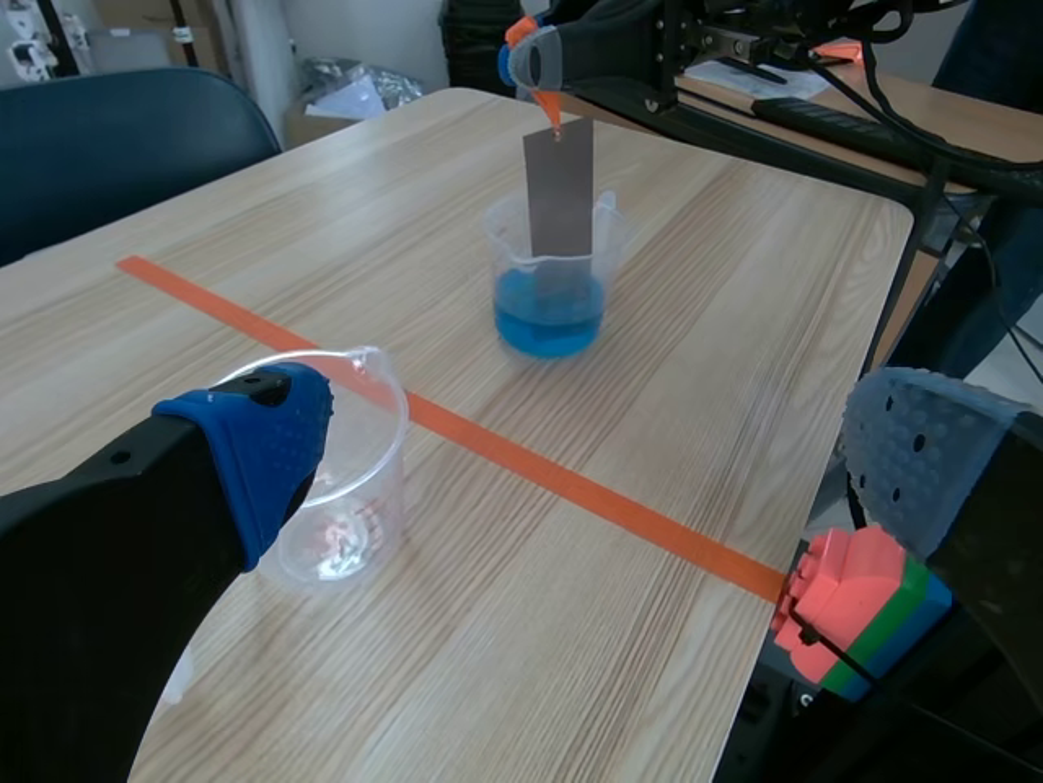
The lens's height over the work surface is 10.9 inches.
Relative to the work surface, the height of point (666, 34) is 8.0 inches.
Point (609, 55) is 7.6 inches above the work surface.
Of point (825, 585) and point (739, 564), point (739, 564) is lower.
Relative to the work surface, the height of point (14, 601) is 8.8 inches.
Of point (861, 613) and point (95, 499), point (95, 499) is higher.
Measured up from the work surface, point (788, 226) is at 0.0 inches.
